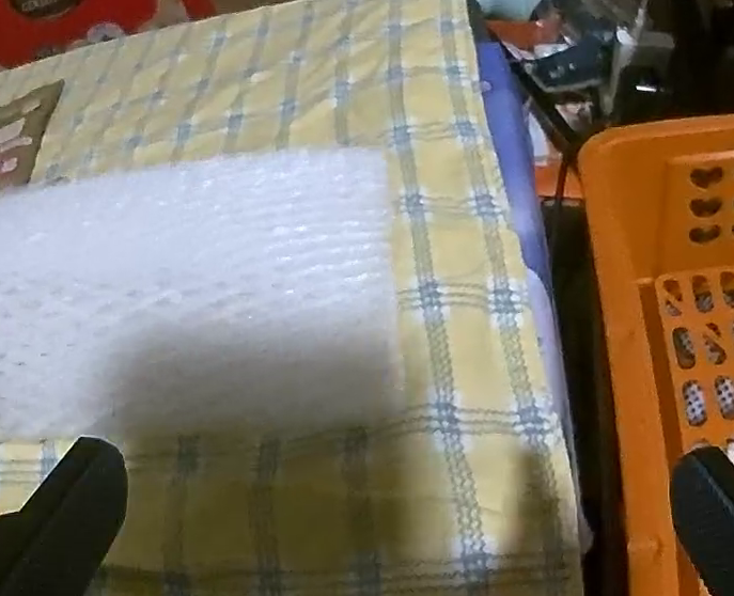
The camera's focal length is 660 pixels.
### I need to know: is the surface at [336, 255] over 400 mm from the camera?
nope

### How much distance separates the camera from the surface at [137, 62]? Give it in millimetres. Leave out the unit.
397

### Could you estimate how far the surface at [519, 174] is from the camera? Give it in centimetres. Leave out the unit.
27.7

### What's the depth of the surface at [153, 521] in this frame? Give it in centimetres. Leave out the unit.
19.1

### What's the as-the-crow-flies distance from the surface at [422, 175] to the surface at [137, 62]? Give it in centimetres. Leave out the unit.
24.4

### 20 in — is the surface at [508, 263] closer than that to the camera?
yep

